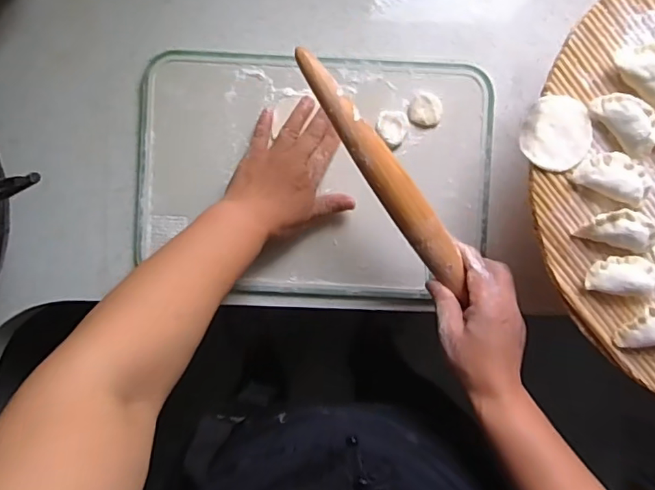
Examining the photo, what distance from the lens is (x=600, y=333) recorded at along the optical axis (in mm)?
435

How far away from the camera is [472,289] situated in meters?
0.45

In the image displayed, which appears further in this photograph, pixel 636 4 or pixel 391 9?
pixel 391 9

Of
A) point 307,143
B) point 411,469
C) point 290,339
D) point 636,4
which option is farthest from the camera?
point 290,339

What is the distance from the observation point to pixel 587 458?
1.41 metres

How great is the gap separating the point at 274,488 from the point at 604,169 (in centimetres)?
35.6

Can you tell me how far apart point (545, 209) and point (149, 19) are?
441 millimetres

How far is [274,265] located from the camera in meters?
0.55

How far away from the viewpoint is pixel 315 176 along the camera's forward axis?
1.721 feet

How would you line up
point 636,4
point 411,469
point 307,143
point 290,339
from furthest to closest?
1. point 290,339
2. point 307,143
3. point 636,4
4. point 411,469

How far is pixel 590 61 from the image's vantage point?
1.416 feet

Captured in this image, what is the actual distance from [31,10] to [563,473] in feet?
2.21

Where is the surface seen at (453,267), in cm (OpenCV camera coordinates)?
(11.3, 2.0, 46.3)

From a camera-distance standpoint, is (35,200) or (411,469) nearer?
(411,469)

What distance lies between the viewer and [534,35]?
1.811 ft

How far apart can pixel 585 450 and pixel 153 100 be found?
4.729ft

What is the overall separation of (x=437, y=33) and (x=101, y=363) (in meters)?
0.46

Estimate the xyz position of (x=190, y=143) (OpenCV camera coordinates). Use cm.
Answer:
(-14.6, -10.8, 55.1)

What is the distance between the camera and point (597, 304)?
0.43m

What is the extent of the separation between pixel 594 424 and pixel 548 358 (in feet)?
0.67

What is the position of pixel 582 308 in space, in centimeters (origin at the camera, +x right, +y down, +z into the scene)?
(21.5, 5.4, 43.5)

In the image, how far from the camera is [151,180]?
553 mm
